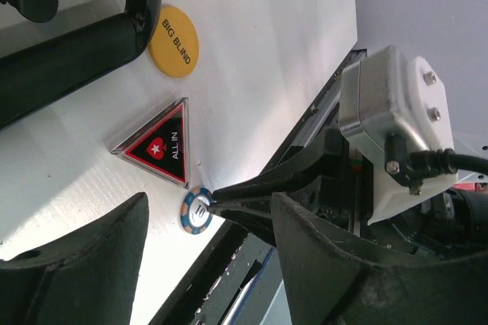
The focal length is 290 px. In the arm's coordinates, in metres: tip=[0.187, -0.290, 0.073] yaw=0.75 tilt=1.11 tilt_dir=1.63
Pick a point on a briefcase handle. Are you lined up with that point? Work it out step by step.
Briefcase handle: at (39, 61)
Going straight down, the gripper lands at: (129, 183)
Error right in the picture ~ -0.059 m
Error up in the picture ~ 0.064 m
Picture right, in the arm's axes = (cos(yaw), sin(yaw)) = (cos(0.75), sin(0.75)) = (0.732, 0.682)
Picture up, in the arm's axes = (-sin(yaw), cos(yaw)) = (-0.682, 0.732)
Move = error right * picture right + error up * picture up = -0.059 * (0.732, 0.682) + 0.064 * (-0.682, 0.732) = (-0.087, 0.007) m
Target = tip + move = (0.187, -0.290) + (-0.087, 0.007) = (0.100, -0.283) m
Length of the move = sqrt((-0.087)**2 + 0.007**2) = 0.087 m
Lined up (within 0.02 m)? 0.087 >= 0.02, so no
